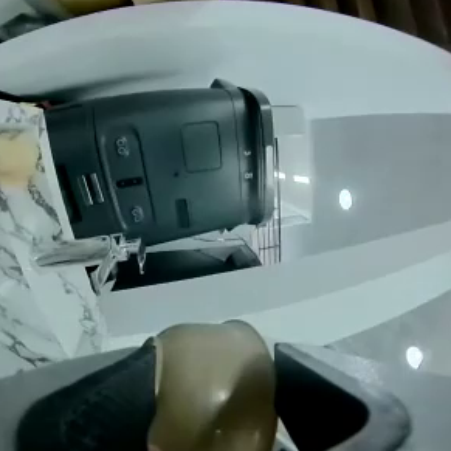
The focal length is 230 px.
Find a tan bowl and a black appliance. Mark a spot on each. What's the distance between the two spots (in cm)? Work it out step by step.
Tan bowl: pixel (213, 428), depth ≈ 9.2 cm
Black appliance: pixel (158, 166), depth ≈ 72.2 cm
Gap across the image ≈ 36.0 cm
Depth gap = 72.2 − 9.2 = 63.0 cm
Straight-line distance = √(gap across the image² + depth gap²) = √(36.0² + 63.0²) = 72.6 cm
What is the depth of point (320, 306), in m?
0.61
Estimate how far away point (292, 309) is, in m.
0.59
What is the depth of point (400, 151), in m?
3.14
